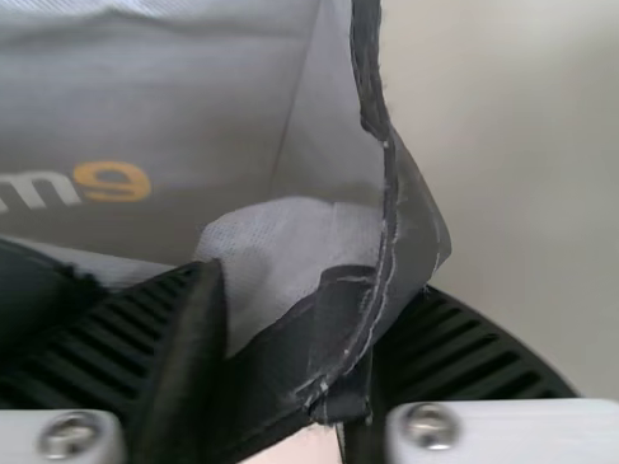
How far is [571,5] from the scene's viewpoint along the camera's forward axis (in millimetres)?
341

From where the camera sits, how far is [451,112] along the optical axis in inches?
12.48

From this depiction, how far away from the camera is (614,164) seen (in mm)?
324

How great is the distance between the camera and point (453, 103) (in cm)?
32.0

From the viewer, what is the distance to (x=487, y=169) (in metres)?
0.318

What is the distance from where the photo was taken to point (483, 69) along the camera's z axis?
1.076ft
